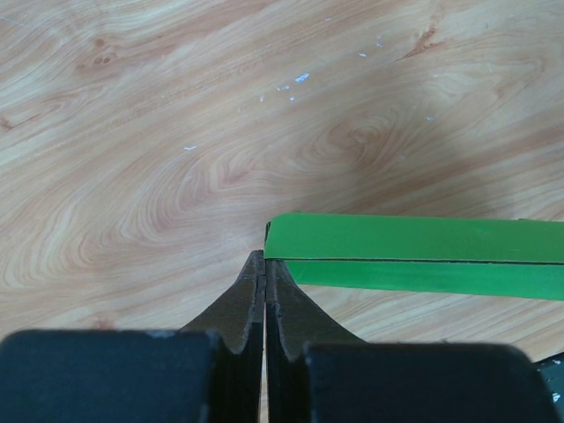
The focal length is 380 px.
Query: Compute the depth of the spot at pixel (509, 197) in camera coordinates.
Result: I'd say 9.0 inches.
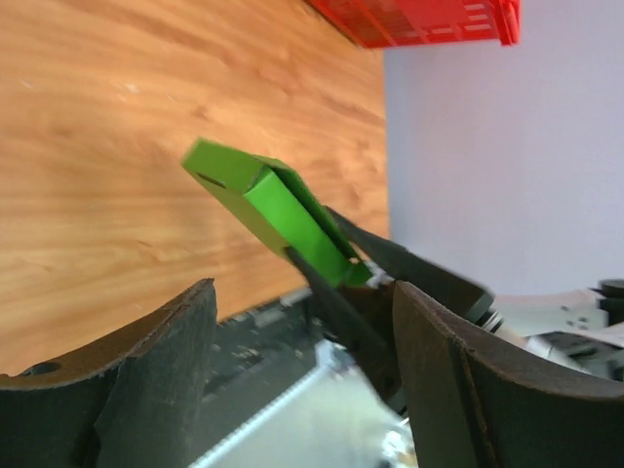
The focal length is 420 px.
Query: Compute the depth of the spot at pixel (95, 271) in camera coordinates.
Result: I'd say 11.9 inches.
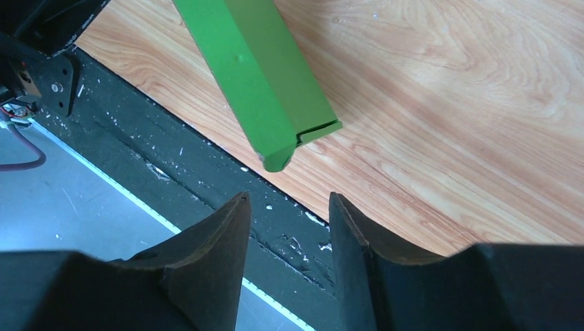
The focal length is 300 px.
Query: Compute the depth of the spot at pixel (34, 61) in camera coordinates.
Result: I'd say 5.7 inches.
